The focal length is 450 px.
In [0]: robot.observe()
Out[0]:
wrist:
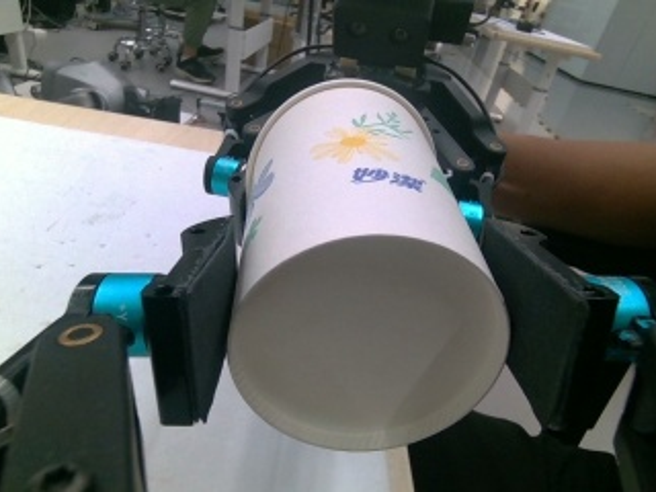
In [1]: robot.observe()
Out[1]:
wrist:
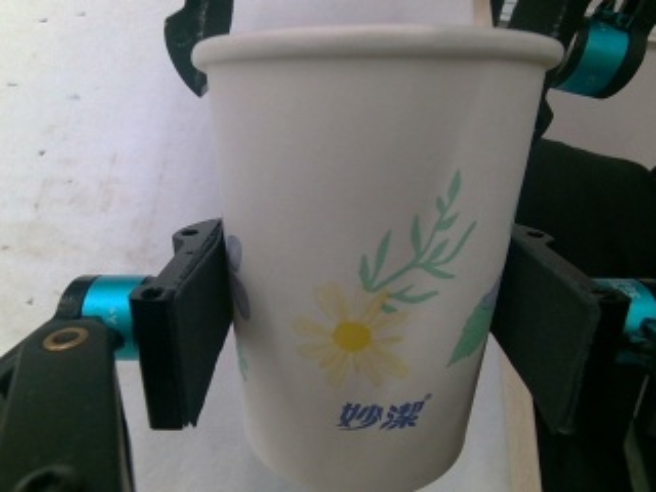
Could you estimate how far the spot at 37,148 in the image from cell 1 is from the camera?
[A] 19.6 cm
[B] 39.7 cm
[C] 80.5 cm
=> [A] 19.6 cm
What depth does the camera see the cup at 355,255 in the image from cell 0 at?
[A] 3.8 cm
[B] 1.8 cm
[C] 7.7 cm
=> [C] 7.7 cm
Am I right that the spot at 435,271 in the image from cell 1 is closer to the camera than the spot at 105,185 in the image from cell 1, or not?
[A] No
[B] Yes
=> [B] Yes
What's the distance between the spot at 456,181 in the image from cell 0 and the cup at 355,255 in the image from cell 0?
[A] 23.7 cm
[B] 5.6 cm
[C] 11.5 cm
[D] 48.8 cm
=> [C] 11.5 cm
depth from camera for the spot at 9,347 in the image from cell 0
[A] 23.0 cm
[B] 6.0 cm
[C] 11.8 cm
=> [A] 23.0 cm
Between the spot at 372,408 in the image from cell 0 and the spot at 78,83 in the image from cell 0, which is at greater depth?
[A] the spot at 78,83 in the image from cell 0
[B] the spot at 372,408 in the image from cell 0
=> [A] the spot at 78,83 in the image from cell 0
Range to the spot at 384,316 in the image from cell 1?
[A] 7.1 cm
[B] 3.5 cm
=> [A] 7.1 cm
